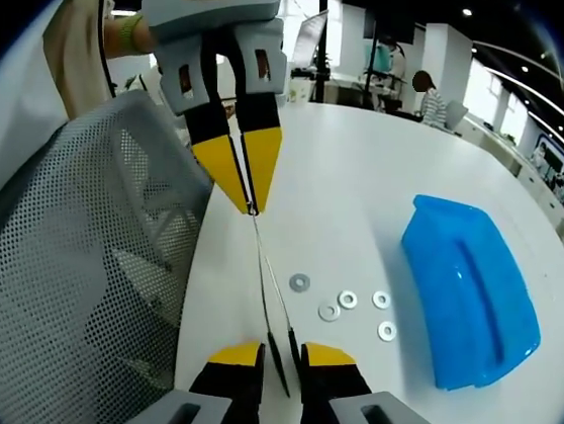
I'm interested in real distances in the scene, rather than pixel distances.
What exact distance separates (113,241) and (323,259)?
0.19 metres

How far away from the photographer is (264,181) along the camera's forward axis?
0.12m

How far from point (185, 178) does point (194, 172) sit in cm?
1.6

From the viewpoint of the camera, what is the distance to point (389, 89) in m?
1.74

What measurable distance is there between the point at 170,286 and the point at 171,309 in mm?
21

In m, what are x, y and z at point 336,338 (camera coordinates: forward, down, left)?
(0.129, 0.088, -0.039)

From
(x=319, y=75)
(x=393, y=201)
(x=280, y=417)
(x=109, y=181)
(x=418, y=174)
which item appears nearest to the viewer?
(x=280, y=417)

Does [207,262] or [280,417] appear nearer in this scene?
[280,417]

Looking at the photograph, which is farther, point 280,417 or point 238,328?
point 238,328

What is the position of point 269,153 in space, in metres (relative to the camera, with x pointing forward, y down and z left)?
(0.115, -0.033, 0.007)

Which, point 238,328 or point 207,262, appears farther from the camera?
point 207,262

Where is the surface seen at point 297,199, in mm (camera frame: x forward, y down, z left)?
(242, -14, -18)

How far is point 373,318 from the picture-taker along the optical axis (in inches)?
5.49

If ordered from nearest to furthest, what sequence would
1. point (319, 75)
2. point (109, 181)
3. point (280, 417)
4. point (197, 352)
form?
point (280, 417), point (197, 352), point (109, 181), point (319, 75)

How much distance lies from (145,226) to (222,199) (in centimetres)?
9.3

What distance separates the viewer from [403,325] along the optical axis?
13.3 centimetres

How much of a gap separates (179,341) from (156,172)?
164 millimetres

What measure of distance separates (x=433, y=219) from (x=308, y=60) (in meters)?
0.69

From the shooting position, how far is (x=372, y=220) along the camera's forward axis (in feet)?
0.73

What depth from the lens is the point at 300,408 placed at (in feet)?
0.30

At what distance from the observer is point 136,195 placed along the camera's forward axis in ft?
0.56

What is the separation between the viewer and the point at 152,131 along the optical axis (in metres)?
0.19

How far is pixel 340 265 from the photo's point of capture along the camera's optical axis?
0.18 meters
